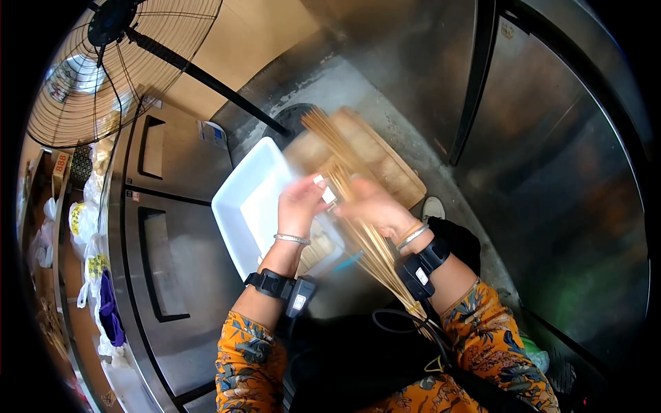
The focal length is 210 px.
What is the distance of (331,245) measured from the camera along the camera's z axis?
43.0 centimetres

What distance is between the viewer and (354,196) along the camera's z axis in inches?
13.77

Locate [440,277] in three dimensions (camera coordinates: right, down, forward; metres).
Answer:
(0.145, 0.094, 0.269)

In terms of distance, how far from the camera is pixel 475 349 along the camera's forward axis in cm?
18.4

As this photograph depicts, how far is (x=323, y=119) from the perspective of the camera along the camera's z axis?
0.545 meters

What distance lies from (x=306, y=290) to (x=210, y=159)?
33.63 inches

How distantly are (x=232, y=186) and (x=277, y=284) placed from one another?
1.228 ft

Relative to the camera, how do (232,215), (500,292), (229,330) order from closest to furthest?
(229,330), (232,215), (500,292)

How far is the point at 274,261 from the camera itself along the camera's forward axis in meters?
0.287

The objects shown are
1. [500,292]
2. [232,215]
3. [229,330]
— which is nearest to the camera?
[229,330]

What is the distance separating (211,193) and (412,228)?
28.39 inches

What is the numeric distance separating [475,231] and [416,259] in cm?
59.5

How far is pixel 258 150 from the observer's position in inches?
19.67

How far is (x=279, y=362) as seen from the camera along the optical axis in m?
0.282

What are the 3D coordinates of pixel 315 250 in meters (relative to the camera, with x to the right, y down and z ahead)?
(-0.051, 0.082, 0.441)

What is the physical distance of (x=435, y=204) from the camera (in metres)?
0.750

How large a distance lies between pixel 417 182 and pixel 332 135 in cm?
24.4

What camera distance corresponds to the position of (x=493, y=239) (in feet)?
2.646

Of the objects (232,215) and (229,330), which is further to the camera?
(232,215)

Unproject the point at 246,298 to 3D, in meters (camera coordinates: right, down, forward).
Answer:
(-0.135, 0.127, 0.271)

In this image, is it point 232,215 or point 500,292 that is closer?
point 232,215

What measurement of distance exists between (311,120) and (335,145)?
4.61 inches
